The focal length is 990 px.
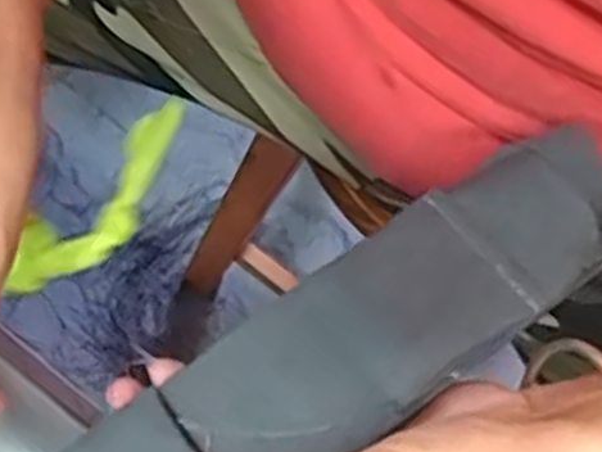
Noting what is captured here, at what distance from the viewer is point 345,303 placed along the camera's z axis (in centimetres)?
26.1

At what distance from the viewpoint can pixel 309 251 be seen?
3.564 feet

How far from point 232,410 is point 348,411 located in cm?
3.0

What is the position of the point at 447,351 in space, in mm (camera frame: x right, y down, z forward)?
(37, 32, 254)

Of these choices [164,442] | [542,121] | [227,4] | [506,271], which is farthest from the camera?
[227,4]

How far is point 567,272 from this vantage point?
0.271 meters

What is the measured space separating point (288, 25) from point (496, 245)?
145 mm

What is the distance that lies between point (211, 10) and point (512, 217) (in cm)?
19.8

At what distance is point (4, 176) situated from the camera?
23.2cm

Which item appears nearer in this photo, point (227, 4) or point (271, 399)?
point (271, 399)

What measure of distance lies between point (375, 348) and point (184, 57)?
22.2 cm

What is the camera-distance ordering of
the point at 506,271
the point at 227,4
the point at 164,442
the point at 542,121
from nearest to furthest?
1. the point at 164,442
2. the point at 506,271
3. the point at 542,121
4. the point at 227,4

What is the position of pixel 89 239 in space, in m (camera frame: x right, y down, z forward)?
(-0.073, 0.005, 0.337)

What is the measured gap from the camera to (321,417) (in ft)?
0.822

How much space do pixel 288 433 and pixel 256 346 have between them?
0.025 m

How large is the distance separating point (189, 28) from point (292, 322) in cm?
21.0

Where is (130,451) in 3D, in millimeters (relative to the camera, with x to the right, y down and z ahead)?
(-43, 57, 243)

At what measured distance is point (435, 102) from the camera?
13.64 inches

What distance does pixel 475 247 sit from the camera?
27.5 cm

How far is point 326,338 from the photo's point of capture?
0.844ft

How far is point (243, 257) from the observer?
89.4 cm

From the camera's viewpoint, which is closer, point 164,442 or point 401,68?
point 164,442

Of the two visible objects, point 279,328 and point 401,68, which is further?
point 401,68
